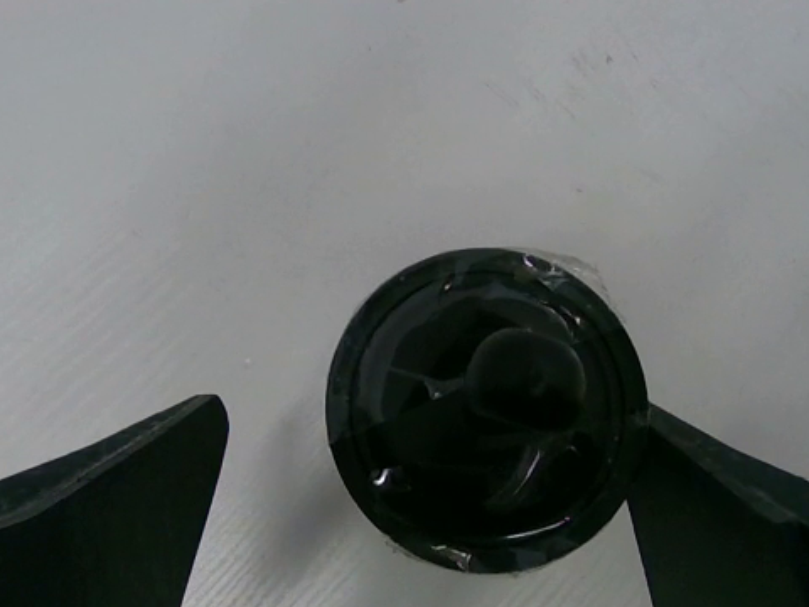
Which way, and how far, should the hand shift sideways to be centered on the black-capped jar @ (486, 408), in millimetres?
12 to the right
